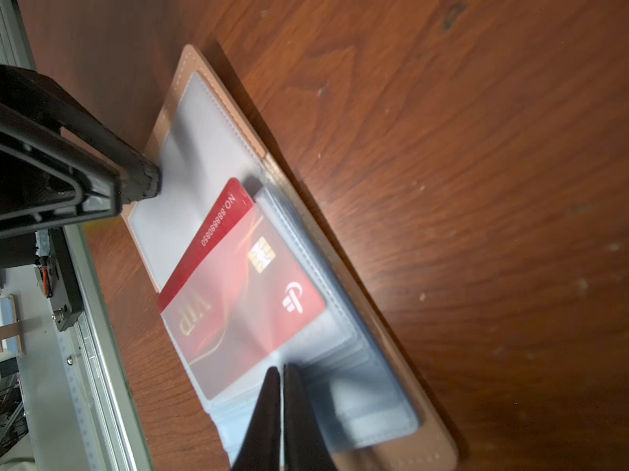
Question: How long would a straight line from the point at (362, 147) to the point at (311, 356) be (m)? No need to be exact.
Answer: 0.06 metres

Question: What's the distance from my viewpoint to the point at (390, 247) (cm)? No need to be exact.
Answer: 8 centimetres

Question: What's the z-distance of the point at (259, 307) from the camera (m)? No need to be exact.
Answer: 0.10 metres

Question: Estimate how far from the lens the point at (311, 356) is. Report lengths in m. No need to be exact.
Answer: 0.09 metres

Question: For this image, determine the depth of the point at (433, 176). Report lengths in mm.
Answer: 70 millimetres

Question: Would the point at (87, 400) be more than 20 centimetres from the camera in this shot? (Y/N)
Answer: Y

